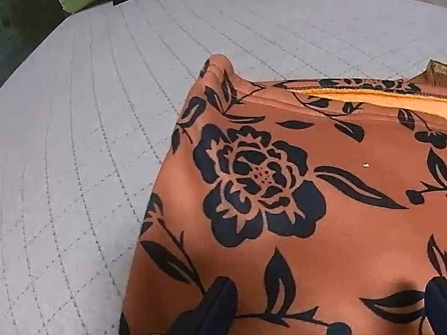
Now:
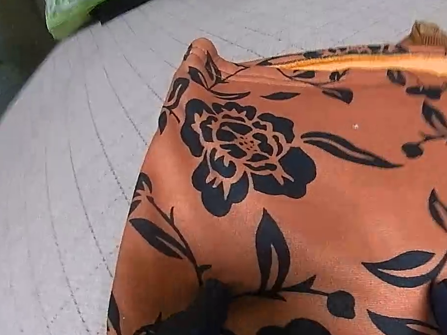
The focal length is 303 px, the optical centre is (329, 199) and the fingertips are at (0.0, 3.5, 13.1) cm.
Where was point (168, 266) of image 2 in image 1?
[177, 290]
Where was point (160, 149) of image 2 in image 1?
[172, 169]
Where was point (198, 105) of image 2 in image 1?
[214, 131]
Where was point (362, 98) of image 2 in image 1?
[373, 136]
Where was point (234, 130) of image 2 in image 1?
[249, 161]
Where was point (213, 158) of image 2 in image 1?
[228, 190]
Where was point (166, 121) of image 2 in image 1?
[179, 140]
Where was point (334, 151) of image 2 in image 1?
[344, 189]
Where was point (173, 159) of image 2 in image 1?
[184, 181]
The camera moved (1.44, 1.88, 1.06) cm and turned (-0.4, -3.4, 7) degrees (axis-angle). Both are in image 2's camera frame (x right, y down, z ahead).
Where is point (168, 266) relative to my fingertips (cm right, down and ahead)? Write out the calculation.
Same point in image 1: (177, 290)
Lens distortion: too large to triangulate
Estimated depth ≈ 11.5 cm
Right of the camera ≈ -6.9 cm
Down from the camera ≈ 2.9 cm
Offset = (right, down, depth) - fingertips = (-6.9, 2.9, 11.5) - (0.0, 3.5, 13.1) = (-6.9, -0.6, -1.6) cm
Is that point where the fingertips would close? no
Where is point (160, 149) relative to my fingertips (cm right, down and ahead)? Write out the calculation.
Same point in image 1: (172, 169)
Lens distortion: too large to triangulate
Estimated depth ≈ 14.4 cm
Right of the camera ≈ -9.1 cm
Down from the camera ≈ -2.7 cm
Offset = (right, down, depth) - fingertips = (-9.1, -2.7, 14.4) - (0.0, 3.5, 13.1) = (-9.1, -6.2, 1.3) cm
Is that point where the fingertips would close? no
